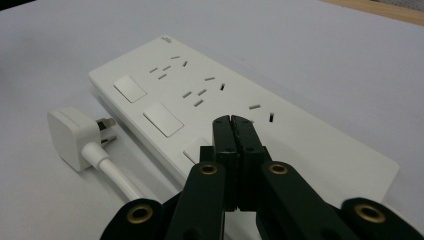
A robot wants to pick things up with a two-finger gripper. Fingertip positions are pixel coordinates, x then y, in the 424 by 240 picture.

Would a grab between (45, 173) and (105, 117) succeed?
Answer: Yes

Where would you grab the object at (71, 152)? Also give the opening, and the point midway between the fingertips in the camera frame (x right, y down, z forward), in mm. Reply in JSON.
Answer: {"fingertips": [[70, 190], [130, 135]], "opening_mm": 49, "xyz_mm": [-72, 28, 144]}

